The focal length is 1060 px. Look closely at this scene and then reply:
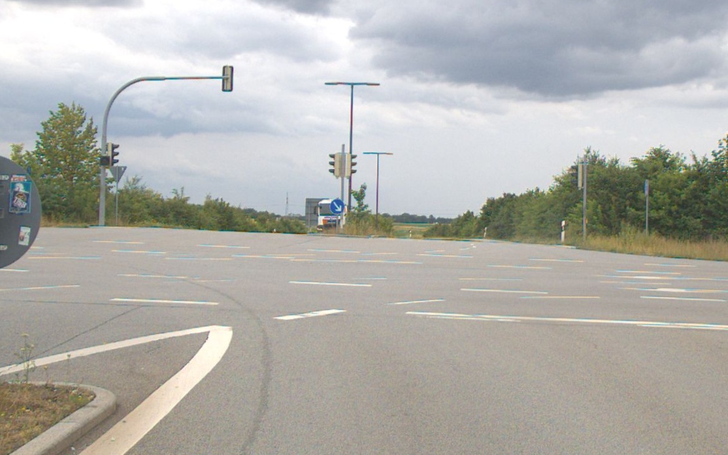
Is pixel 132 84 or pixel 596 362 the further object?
pixel 132 84

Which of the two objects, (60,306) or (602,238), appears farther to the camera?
(602,238)

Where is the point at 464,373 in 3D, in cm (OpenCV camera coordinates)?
(89, 124, 940)

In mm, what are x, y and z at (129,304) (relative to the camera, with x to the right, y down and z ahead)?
(-3041, 952, 13940)

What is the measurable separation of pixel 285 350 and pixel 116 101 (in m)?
35.9

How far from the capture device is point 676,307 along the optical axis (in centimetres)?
1563

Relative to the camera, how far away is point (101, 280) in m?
17.3

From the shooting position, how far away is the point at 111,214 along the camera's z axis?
164ft

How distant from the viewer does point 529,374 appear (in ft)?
31.1

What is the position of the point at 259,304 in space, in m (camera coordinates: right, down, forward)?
(-1.41, 1.00, 14.42)

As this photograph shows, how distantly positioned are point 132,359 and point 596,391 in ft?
13.5

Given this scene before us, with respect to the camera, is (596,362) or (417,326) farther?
(417,326)

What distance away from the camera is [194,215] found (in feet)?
221

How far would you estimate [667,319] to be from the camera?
14067 mm

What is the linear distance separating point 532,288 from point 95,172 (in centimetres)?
3503

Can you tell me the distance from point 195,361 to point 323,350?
1418mm

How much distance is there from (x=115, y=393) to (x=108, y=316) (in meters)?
5.04

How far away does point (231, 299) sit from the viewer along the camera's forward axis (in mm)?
15034

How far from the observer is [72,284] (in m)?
16.5

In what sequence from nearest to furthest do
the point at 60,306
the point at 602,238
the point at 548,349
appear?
1. the point at 548,349
2. the point at 60,306
3. the point at 602,238

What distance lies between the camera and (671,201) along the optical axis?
155 feet

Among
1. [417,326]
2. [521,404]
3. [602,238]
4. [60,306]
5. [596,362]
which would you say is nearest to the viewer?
[521,404]

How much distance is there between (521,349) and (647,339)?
6.22ft
